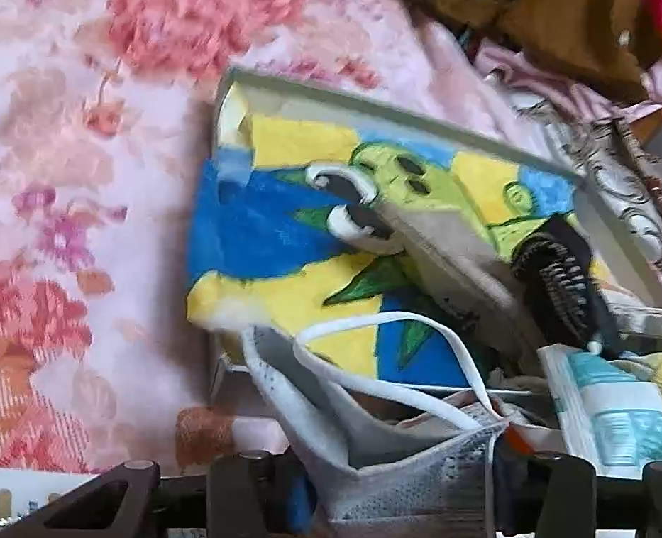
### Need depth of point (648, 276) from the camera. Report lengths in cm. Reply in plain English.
Estimated at 39.6 cm.

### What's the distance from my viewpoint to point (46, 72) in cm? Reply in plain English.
25.4 cm or so.

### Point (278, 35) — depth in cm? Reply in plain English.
It's roughly 47.0 cm from the lens.

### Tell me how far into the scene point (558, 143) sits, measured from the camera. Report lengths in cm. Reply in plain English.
It's 54.2 cm away.

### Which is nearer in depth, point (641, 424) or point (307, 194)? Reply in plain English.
Pretty sure it's point (641, 424).

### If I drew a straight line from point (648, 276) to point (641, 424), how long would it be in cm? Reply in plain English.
~25.6 cm

